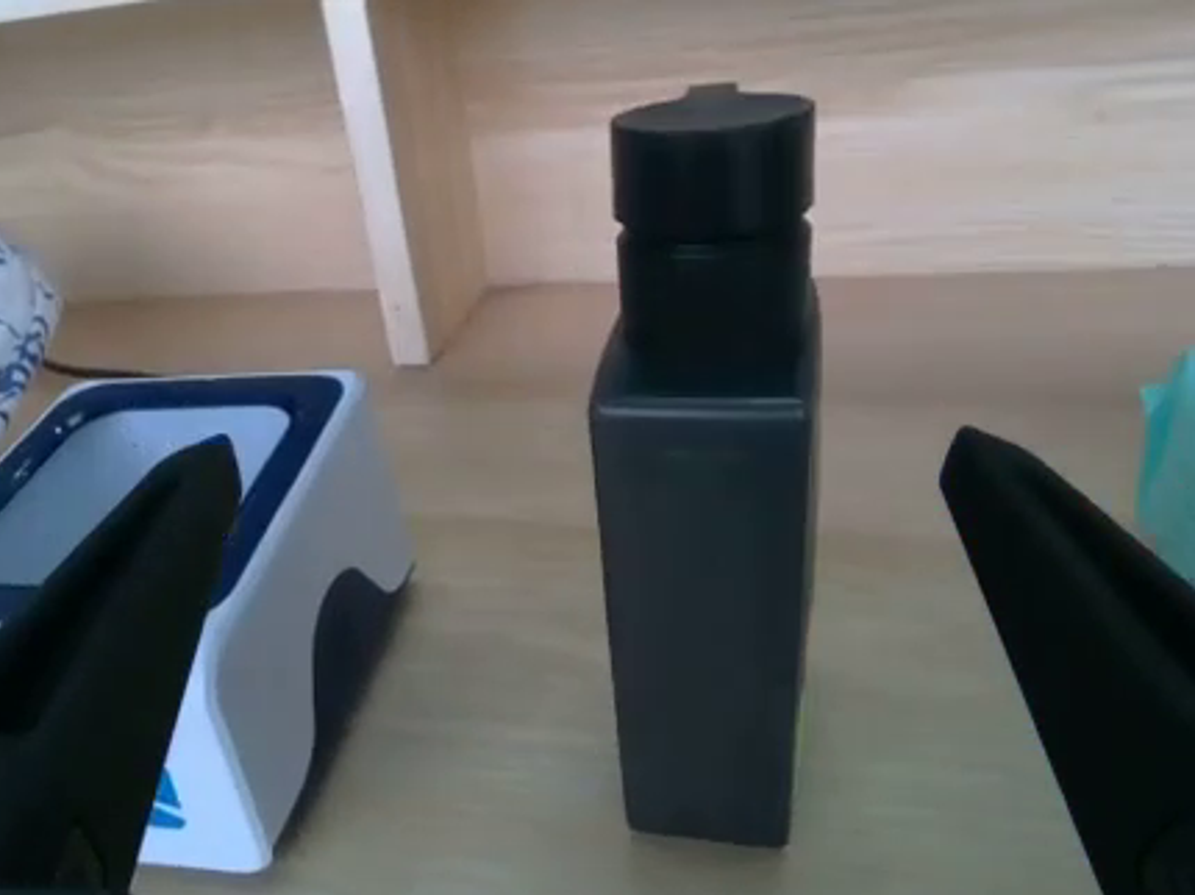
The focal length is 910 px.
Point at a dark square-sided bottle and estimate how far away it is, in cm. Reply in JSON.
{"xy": [707, 473], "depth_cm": 14.4}
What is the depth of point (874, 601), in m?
0.265
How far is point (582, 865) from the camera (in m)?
0.205
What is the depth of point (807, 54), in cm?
38.5
